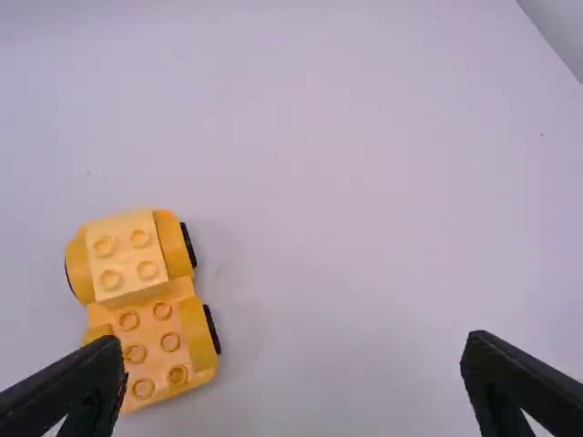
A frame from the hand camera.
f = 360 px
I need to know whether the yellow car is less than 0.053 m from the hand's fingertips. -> nope
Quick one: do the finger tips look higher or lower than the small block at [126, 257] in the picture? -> The finger tips are lower in the picture.
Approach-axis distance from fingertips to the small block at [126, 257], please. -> Close to 0.071 m.
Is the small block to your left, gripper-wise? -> yep
